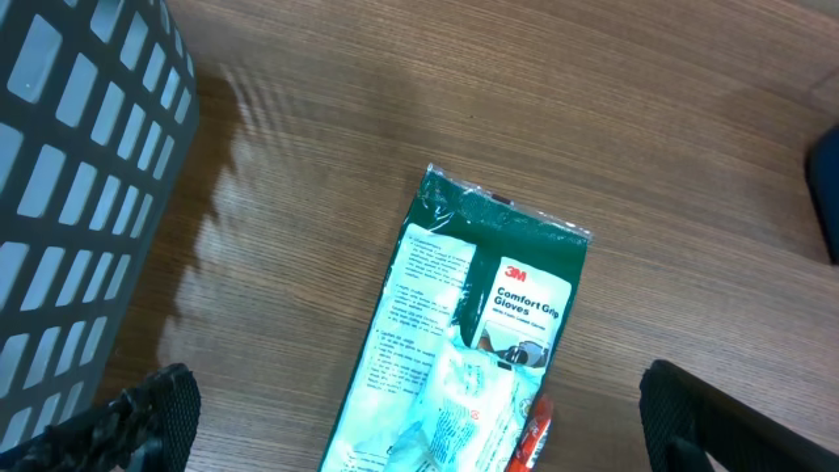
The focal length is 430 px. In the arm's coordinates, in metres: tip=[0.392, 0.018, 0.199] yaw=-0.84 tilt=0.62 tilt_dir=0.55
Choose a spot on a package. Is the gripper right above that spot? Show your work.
Package: pixel (481, 277)
Going straight down, the gripper lands at: (382, 329)
Error right in the picture: about 0.069 m
Error up in the picture: about 0.035 m
Picture right, in the arm's axes = (cos(yaw), sin(yaw)) = (cos(-0.84), sin(-0.84)) = (0.667, -0.745)
Picture up, in the arm's axes = (-sin(yaw), cos(yaw)) = (0.745, 0.667)
Move = error right * picture right + error up * picture up = 0.069 * (0.667, -0.745) + 0.035 * (0.745, 0.667) = (0.072, -0.028) m
Goal = tip + move = (0.392, 0.018) + (0.072, -0.028) = (0.464, -0.010) m
Length of the move = sqrt(0.072^2 + (-0.028)^2) = 0.077 m
Lined up (within 0.02 m)? 0.077 >= 0.02, so no
